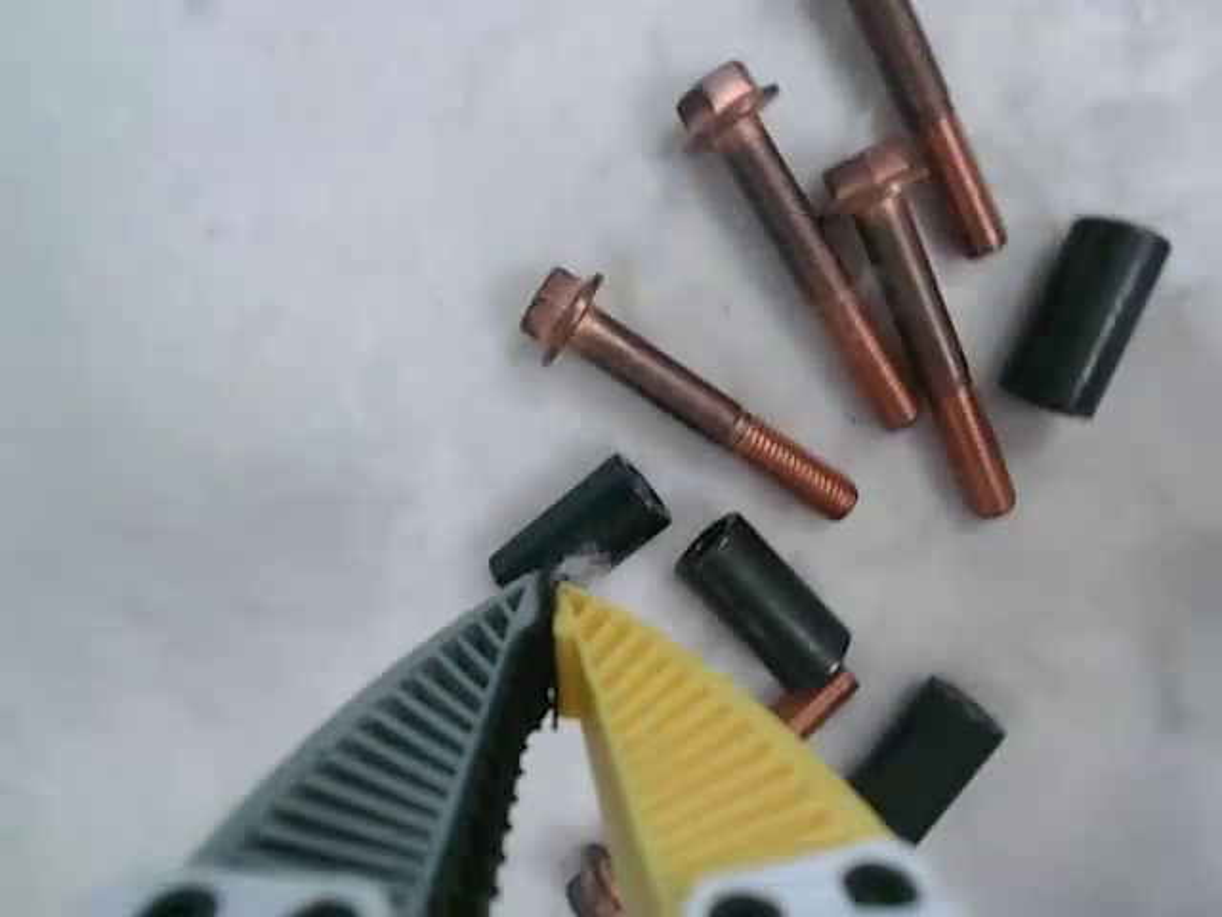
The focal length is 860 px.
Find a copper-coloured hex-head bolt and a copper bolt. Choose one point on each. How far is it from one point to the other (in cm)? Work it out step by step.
Copper-coloured hex-head bolt: pixel (718, 109), depth ≈ 16.2 cm
Copper bolt: pixel (892, 29), depth ≈ 17.0 cm
Offset in the image plane ≈ 4.0 cm
Depth offset = 17.0 - 16.2 = 0.8 cm
Total distance = √(offset in the image plane² + depth offset²) = √(4.0² + 0.8²) = 4.1 cm
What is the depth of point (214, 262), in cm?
18.6
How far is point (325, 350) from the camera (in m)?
0.19
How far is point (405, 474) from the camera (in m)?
0.19
